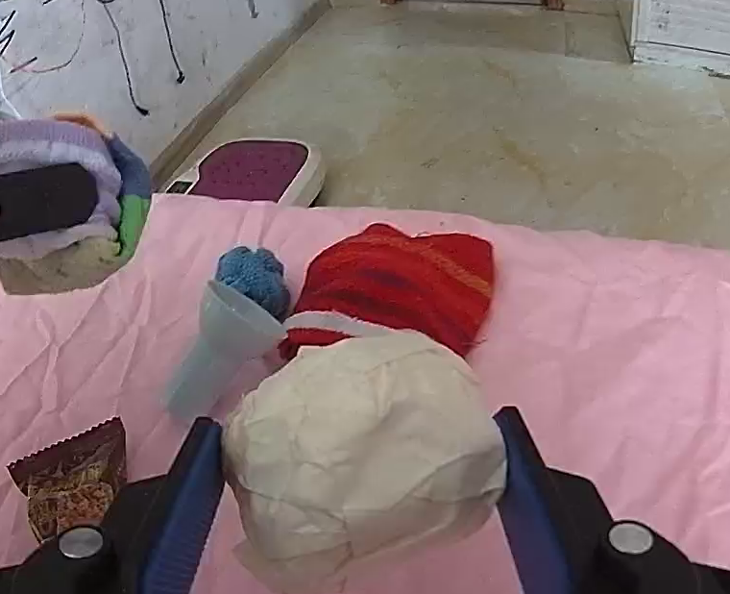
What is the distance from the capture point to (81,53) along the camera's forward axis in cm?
129.2

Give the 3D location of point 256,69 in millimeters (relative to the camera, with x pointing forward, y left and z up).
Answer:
(2190, 427, 900)

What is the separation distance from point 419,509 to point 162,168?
5.899ft

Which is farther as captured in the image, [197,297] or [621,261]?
[197,297]

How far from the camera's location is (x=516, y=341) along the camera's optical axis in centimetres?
21.4

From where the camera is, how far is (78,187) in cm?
15.4

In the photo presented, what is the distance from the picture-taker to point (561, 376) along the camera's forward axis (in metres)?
0.199

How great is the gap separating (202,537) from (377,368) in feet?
0.143

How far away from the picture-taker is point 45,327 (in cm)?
25.1

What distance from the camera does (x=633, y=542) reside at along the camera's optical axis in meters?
0.072

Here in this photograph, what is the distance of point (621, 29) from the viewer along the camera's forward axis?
224.3cm

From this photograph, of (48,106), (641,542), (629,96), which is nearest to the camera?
(641,542)

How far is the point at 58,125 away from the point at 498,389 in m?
0.169

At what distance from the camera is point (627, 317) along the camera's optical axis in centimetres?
21.0

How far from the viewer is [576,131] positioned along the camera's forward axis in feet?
5.553

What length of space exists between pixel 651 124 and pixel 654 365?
5.889 ft

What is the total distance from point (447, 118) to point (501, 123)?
0.177 m

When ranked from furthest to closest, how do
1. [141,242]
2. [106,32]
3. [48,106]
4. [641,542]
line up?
[106,32]
[48,106]
[141,242]
[641,542]

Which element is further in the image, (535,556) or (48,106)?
(48,106)

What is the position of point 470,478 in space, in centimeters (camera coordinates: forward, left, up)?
(9.7, -1.8, -3.1)

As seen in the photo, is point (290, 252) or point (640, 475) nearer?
point (640, 475)

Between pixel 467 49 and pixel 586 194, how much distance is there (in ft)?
3.375

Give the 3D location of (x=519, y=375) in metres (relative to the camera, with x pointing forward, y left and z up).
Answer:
(0.203, -0.055, -0.028)
